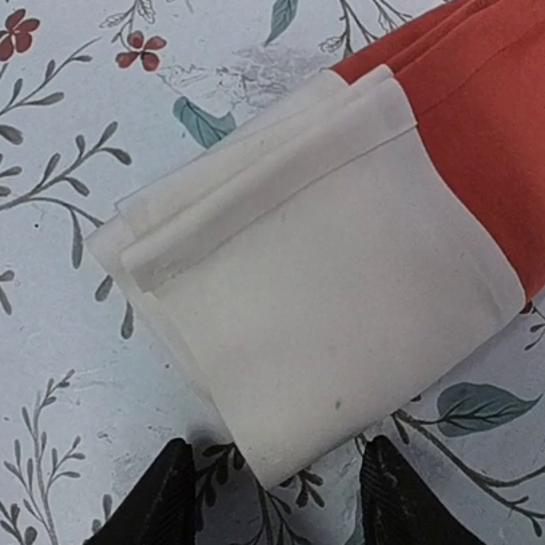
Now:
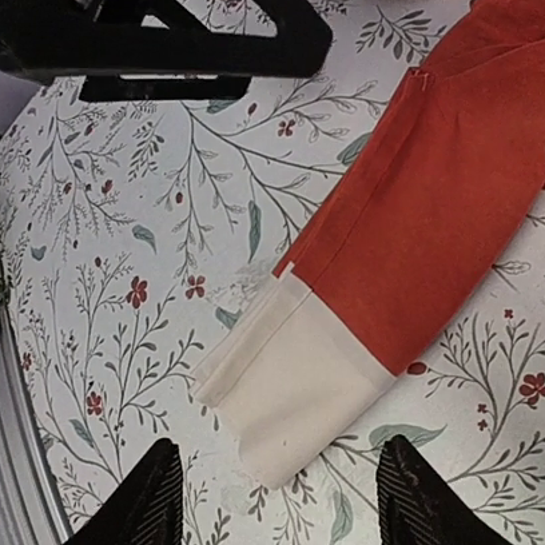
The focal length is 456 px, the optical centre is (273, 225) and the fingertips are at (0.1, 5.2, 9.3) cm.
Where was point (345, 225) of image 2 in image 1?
[476, 55]
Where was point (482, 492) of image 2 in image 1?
out of view
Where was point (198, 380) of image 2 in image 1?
[121, 226]
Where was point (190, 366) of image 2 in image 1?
[89, 191]
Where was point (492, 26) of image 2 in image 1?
out of view
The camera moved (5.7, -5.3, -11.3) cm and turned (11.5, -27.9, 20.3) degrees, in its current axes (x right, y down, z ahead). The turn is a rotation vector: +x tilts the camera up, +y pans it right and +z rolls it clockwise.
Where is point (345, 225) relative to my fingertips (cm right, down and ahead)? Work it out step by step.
Same point in image 1: (476, 55)
Lens distortion: large, but it mostly cancels out here
Corrected for the turn = (476, 55) rotated by (-11.5, 27.9, -20.3) degrees = (712, -13)
Shift in x = 712 - 345 = 367 px
Pixels from centre = 712 - 273 = 439 px
Depth = (focal length · move right - pixels from centre · move ahead) / shift = (456 · 5.7 - 439 · (-11.3)) / 367 = (2599.2 - (-4960.7)) / 367 = 7559.9 / 367 = 20.6 cm
Right of the camera = (x - centre x) · depth / focal length = (345 - 273) · 20.6 / 456 = 3.3 cm
Down from the camera = (y - centre y) · depth / focal length = (225 - 225) · 20.6 / 456 = 0.0 cm
Offset = (right, down, depth) - fingertips = (3.3, 0.0, 20.6) - (0.1, 5.2, 9.3) = (3.2, -5.2, 11.3) cm
Between the fingers? no
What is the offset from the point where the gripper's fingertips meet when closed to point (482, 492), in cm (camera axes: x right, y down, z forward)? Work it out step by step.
Same point in image 1: out of view, so can't triangulate
Estimated depth ≈ 14.2 cm
Right of the camera ≈ 8.1 cm
Down from the camera ≈ 10.3 cm
Offset = (right, down, depth) - fingertips = (8.1, 10.3, 14.2) - (0.1, 5.2, 9.3) = (8.0, 5.1, 4.9) cm
Between the fingers? no
